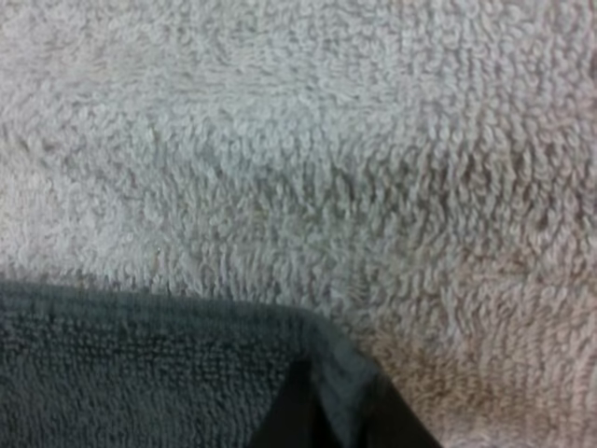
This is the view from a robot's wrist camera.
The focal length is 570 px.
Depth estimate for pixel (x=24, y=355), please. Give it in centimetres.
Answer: 13.7cm
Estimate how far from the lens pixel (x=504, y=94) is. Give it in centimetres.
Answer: 9.4cm
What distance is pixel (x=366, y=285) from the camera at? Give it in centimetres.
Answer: 11.3cm
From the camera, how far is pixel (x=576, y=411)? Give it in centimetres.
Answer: 11.2cm
